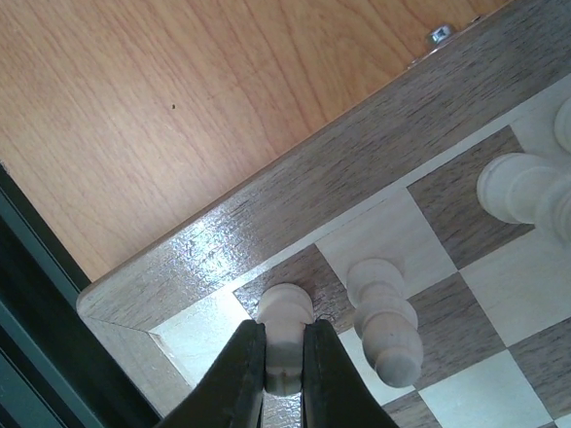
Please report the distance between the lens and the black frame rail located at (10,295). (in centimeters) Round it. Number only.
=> 17
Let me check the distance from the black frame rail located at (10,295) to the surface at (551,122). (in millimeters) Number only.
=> 211
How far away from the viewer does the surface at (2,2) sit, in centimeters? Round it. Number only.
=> 13
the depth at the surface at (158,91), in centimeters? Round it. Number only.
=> 13
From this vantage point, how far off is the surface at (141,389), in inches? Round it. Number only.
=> 5
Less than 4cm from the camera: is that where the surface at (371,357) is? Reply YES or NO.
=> NO
